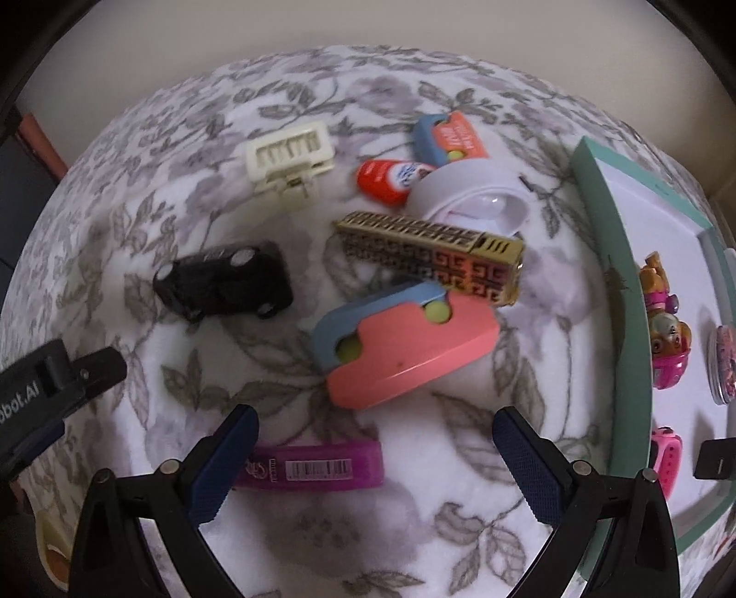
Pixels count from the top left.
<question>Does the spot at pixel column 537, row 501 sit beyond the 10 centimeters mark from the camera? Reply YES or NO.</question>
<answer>NO</answer>
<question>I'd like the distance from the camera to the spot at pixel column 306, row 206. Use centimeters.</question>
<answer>approximately 14.7 centimeters</answer>
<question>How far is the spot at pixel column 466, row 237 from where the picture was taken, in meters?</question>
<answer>approximately 0.092 meters</answer>
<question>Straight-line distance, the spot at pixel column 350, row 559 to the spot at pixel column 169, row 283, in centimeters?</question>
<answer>approximately 14.6 centimeters</answer>
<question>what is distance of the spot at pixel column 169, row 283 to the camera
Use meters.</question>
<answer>approximately 0.102 meters</answer>
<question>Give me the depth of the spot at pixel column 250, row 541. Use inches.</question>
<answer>approximately 3.7 inches</answer>
